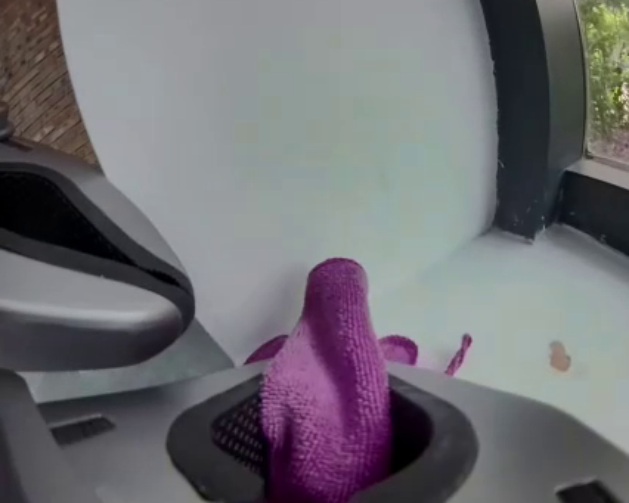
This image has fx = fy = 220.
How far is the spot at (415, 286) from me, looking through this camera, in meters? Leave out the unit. 0.155
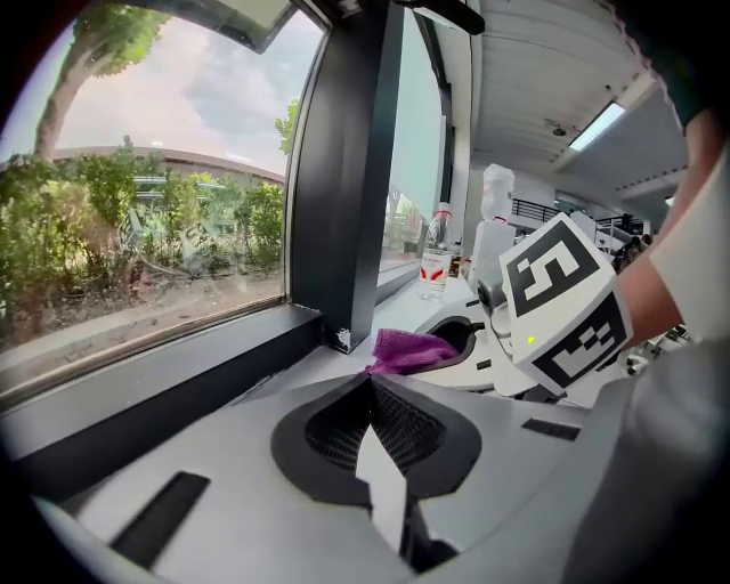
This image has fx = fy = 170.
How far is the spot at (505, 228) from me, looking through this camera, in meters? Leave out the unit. 1.084
